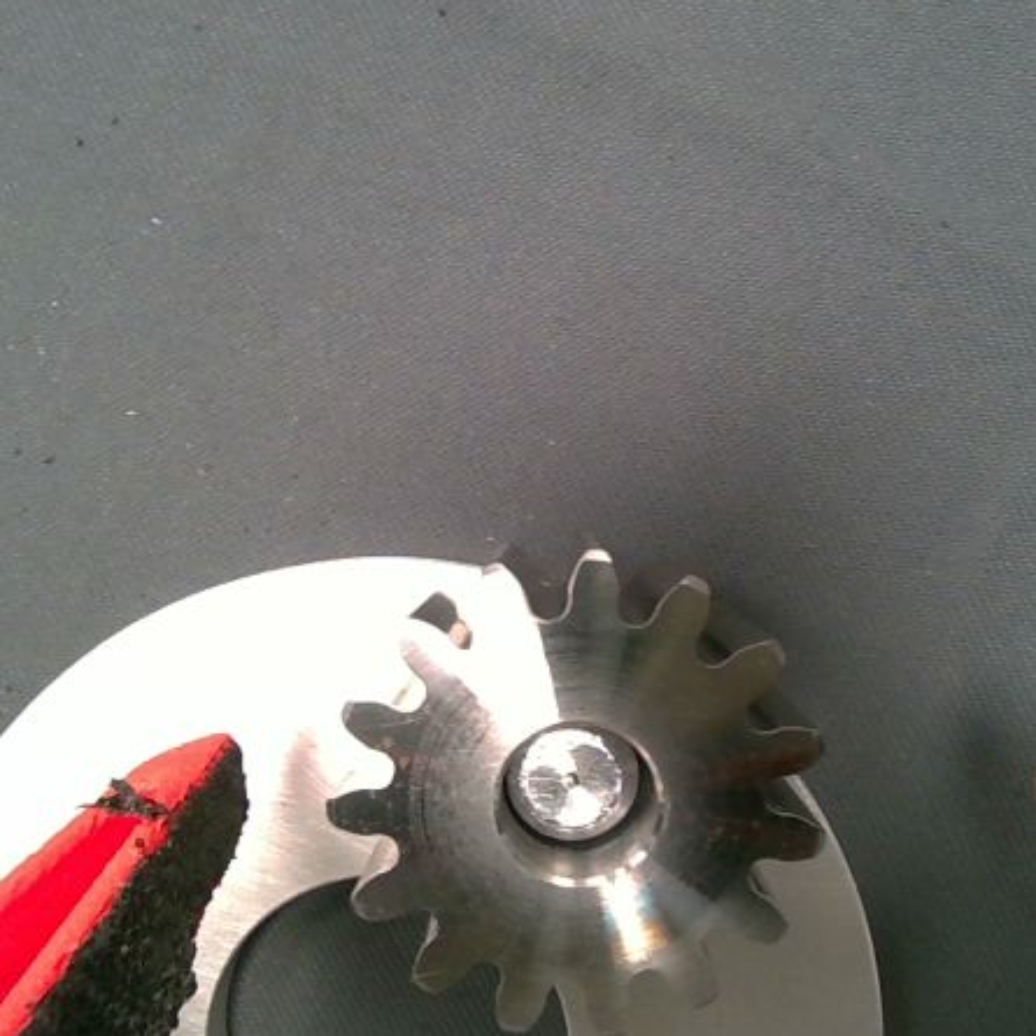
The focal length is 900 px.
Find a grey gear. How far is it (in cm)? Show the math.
Location: (580, 795)
Edges: (424, 986), (699, 651)
Apparent span = sqrt((699 - 424)^2 + (986 - 651)^2) = 433 px
True span: about 4.4 cm
Distance = focal length * true span / apparent span = 900 * 4.4 / 433 = 9.1 cm
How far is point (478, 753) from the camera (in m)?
0.088
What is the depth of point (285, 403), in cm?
12.5
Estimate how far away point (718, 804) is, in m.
0.090
